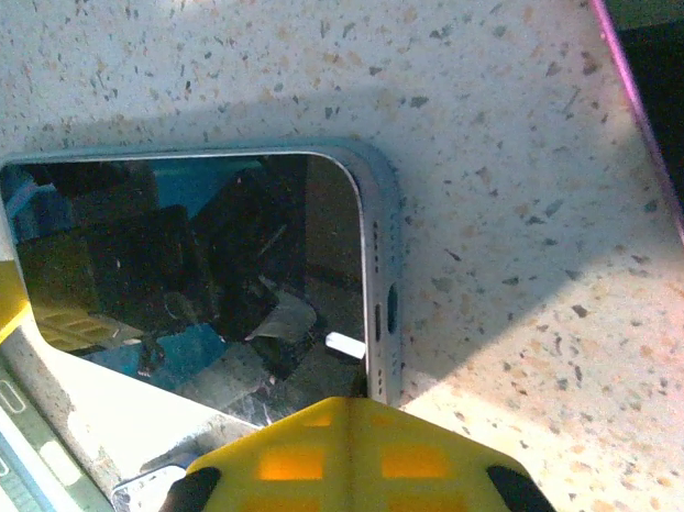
Which object, the spot at <571, 64> or the phone at <189, 268>, has more distance to the camera? -> the phone at <189, 268>
What's the depth of the spot at <190, 319> in this frame? -> 12.0 cm
So how far away from us is the spot at <536, 100> in this picture? -> 7.8 cm
Could you check if the spot at <658, 144> is closer to the camera than 5 cm? -> nope
Depth ordering question: the spot at <24, 147> in front of the spot at <342, 65> relative to the camera? -> nope
